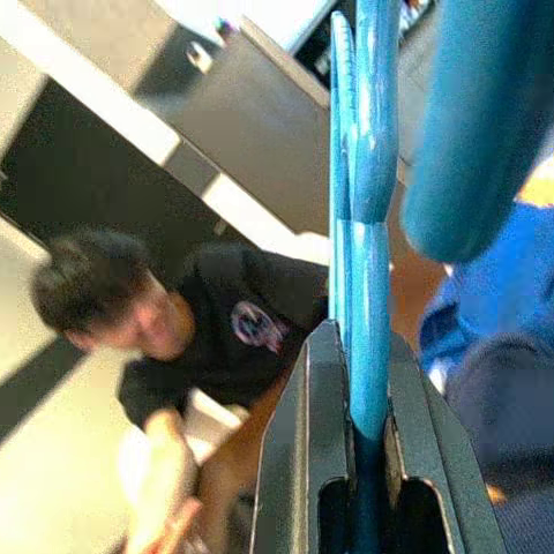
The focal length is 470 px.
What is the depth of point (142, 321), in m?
0.770
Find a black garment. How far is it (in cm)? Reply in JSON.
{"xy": [257, 300], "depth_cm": 88.8}
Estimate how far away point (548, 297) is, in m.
0.223
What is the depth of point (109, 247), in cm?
72.8
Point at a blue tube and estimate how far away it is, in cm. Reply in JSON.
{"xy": [503, 52], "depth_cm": 4.5}
